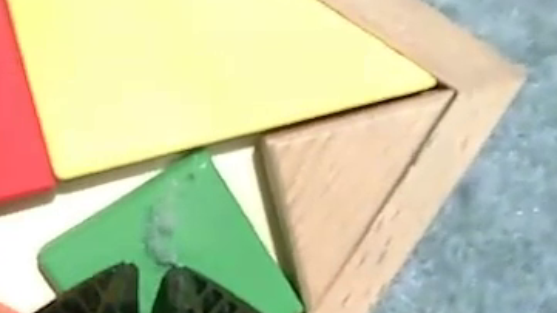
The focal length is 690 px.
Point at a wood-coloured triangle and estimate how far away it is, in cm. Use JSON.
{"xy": [337, 168], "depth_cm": 12.4}
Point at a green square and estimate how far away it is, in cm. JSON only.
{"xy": [182, 219], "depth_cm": 12.4}
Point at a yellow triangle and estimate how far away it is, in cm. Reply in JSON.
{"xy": [164, 42], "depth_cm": 11.7}
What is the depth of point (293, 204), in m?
0.125
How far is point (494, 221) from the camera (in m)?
0.137
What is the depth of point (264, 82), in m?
0.120
